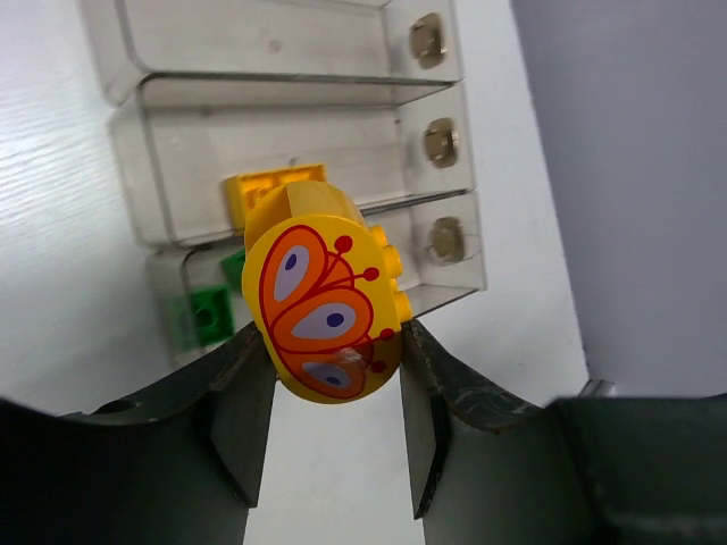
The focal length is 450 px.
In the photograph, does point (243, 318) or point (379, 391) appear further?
point (379, 391)

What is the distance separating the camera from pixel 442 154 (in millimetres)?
350

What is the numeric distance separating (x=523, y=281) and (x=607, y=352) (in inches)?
10.24

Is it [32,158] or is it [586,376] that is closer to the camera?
[32,158]

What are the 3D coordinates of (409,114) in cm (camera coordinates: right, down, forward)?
(4.5, -13.4, 36.5)

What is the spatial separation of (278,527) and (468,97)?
41.2 centimetres

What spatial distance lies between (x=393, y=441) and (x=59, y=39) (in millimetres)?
359

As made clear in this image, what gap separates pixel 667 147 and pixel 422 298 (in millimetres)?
361

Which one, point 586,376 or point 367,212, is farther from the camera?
point 586,376

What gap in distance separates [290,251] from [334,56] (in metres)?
0.267

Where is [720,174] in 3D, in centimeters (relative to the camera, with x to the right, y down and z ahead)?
(39.2, -11.0, 47.3)

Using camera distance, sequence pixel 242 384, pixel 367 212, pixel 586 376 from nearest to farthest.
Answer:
pixel 242 384
pixel 367 212
pixel 586 376

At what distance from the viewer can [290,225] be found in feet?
0.366

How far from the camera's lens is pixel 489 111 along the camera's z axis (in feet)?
1.512

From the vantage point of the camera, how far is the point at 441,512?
0.080 metres

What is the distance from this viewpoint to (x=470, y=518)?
6.4 cm

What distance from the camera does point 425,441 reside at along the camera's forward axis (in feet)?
0.297

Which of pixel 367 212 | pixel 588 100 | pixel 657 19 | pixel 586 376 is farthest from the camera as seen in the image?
pixel 586 376

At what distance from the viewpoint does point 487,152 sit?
0.462 metres

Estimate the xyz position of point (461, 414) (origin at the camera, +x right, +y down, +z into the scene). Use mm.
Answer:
(16, 21, 68)

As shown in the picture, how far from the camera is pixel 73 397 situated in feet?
0.758

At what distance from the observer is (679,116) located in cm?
47.4

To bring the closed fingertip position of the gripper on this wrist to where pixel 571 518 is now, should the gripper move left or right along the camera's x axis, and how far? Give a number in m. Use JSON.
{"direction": "right", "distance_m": 0.024}

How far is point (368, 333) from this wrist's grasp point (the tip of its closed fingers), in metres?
0.022

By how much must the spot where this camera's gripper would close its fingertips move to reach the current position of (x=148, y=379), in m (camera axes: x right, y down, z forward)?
(-0.114, 0.043, 0.106)

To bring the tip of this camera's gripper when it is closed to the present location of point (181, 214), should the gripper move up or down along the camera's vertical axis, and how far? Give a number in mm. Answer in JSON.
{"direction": "up", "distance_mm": 54}

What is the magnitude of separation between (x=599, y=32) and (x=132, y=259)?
0.530 m
